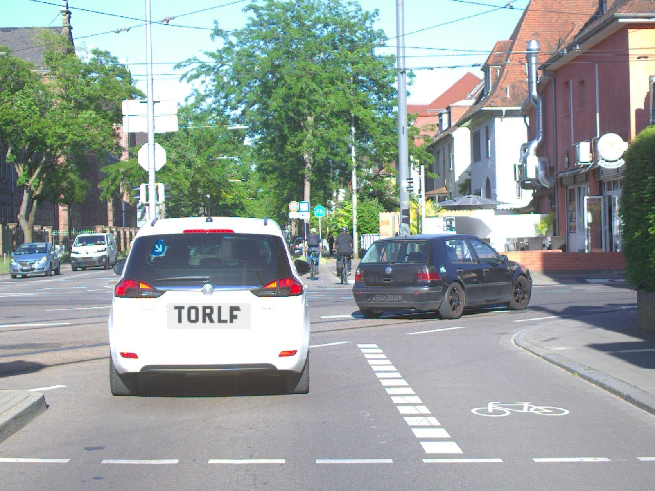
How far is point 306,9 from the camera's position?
79.4 m

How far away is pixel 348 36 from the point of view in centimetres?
7859

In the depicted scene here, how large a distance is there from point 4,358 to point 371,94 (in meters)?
62.3

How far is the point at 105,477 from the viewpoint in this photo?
862 cm

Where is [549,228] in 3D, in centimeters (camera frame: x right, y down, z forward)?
(848, -64, 5376)

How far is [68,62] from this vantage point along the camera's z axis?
256 ft

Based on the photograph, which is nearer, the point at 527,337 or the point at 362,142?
the point at 527,337

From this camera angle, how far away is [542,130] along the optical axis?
191 ft

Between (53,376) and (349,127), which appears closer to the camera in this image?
(53,376)

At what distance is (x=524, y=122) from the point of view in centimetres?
6850

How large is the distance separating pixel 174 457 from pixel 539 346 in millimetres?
8783

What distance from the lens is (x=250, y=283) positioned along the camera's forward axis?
11816 millimetres

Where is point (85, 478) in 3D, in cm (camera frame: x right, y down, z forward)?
(-149, 142, 862)

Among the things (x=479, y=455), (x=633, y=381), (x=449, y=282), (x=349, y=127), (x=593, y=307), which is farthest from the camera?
(x=349, y=127)

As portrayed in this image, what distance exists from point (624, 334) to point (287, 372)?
7.66 metres

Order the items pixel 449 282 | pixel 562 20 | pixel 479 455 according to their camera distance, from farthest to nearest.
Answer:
pixel 562 20, pixel 449 282, pixel 479 455

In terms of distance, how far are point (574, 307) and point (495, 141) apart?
48.3 meters

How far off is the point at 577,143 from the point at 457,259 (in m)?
30.2

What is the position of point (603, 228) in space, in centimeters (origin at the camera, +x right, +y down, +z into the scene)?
(925, -57, 4715)

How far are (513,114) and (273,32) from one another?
16.6 m

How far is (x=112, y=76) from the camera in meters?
78.9

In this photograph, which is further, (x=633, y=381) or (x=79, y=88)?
(x=79, y=88)

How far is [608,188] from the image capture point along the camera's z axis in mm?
46998
